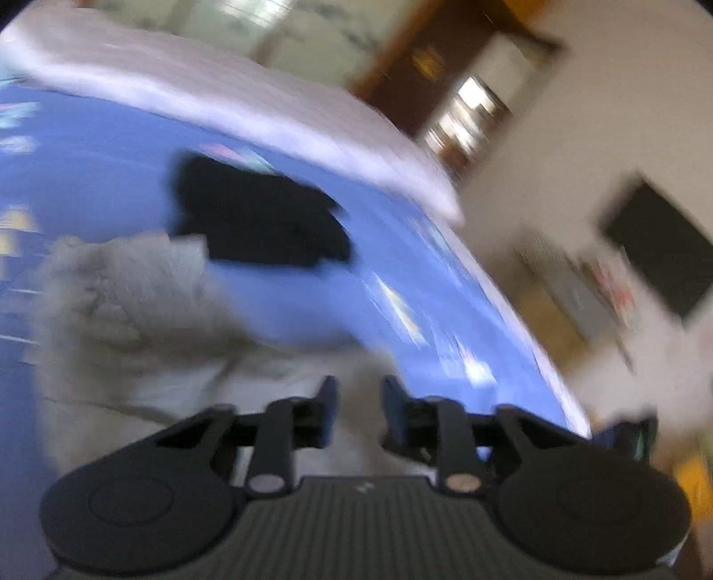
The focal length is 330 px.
Operator: Tell me how far into the scene the grey pants located at (134, 321) sits, measured from the camera.
[1] 897 millimetres
[2] 462 millimetres
[3] 123 millimetres
[4] 238 millimetres
Robot: 4
Operator: Farther one, the surface at (357, 110) or the blue bedsheet located at (112, 179)?
[1] the surface at (357, 110)
[2] the blue bedsheet located at (112, 179)
Robot: 1
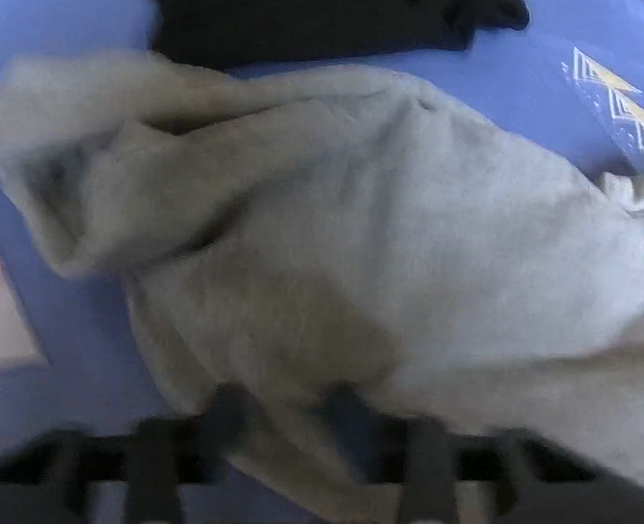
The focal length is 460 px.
Operator: Tell me how far into the scene the blue bedspread located at (62, 397) sits, measured from the camera.
[1] 64 millimetres
[2] 99 millimetres
[3] 154 millimetres
[4] 41 millimetres
Robot: 3
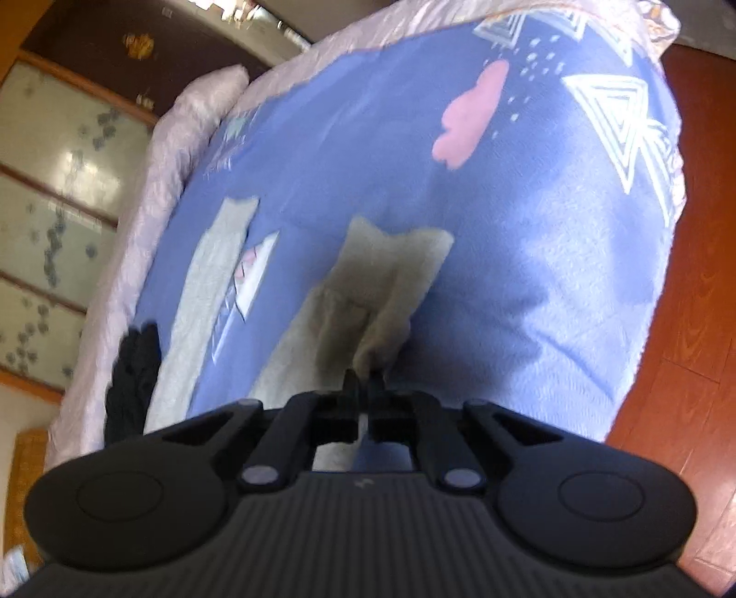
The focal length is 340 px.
Operator: Tell me how far into the scene the black garment located at (134, 382) sits, measured from the camera.
[1] 475 millimetres
[2] 224 millimetres
Robot: 1
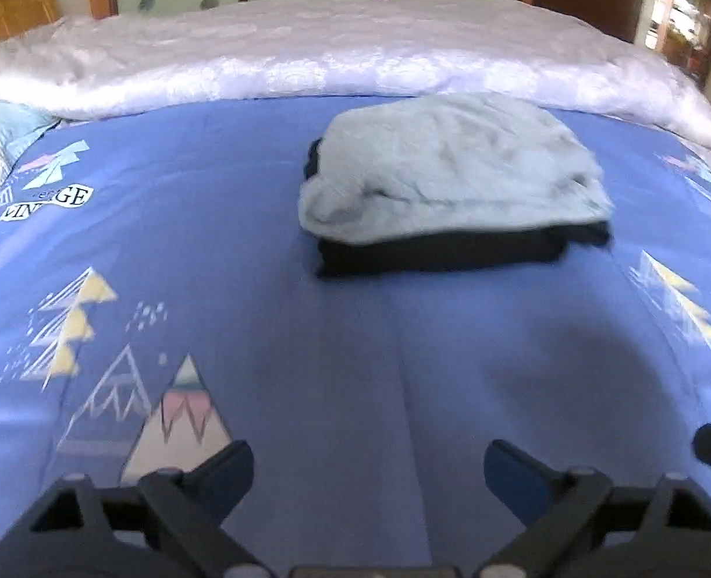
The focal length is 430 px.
Operator: Tell me how far into the scene the blue bedspread located at (306, 354) sits, measured from the camera.
[1] 78 millimetres
[2] 309 millimetres
[3] 155 millimetres
[4] 615 millimetres
Robot: 2
